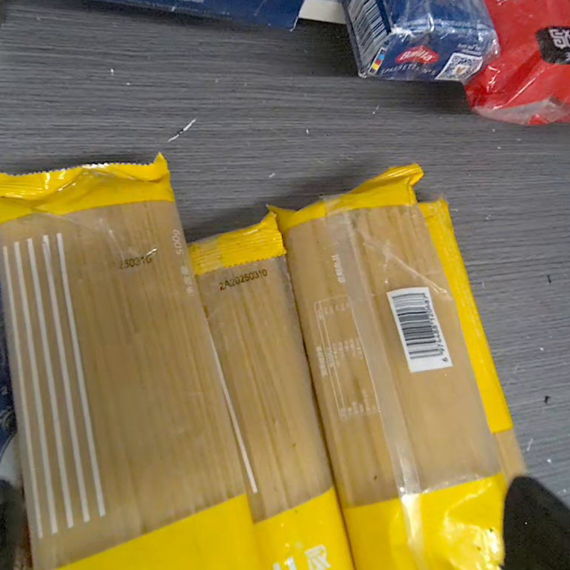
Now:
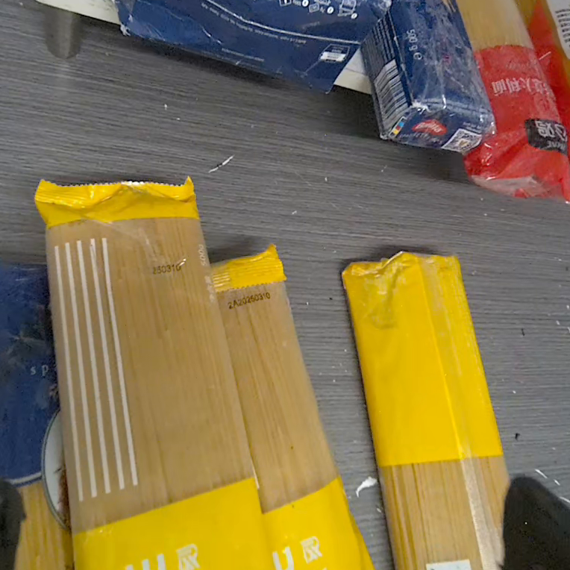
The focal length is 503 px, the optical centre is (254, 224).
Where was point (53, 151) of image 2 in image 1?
out of view
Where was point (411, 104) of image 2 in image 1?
[390, 30]
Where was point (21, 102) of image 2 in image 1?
out of view
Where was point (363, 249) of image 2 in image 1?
hidden
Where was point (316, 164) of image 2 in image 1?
[295, 115]
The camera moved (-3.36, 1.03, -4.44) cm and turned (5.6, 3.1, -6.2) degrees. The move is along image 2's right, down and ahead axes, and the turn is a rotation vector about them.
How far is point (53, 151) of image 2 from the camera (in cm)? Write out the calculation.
Same point in image 1: out of view, so can't triangulate
Depth ≈ 31.7 cm
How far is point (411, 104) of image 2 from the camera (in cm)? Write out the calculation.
Same point in image 1: (390, 30)
Lens distortion: small, but non-square pixels can throw off triangulation
Depth ≈ 30.4 cm
